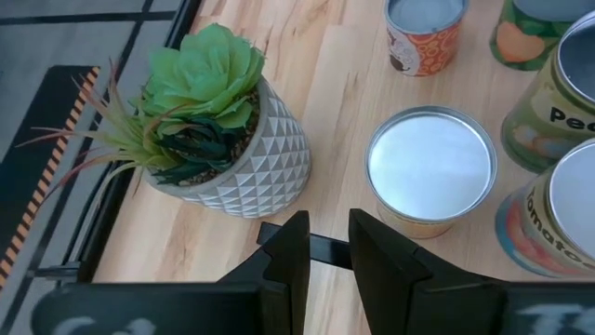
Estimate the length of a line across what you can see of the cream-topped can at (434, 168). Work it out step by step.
Actual size ≈ 6.8 cm
Opposite edges: (372, 187), (494, 151)
Size in the image = √((494 - 372)² + (187 - 151)²) = 127 px
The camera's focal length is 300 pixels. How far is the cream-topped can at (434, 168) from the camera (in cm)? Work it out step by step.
Depth = focal length × actual size / size in the image = 300 × 6.8 / 127 = 16.1 cm
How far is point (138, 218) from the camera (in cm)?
39.6
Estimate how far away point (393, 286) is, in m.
0.067
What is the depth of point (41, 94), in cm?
202.1
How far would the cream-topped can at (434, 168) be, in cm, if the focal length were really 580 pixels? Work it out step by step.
Depth = focal length × actual size / size in the image = 580 × 6.8 / 127 = 31.1 cm
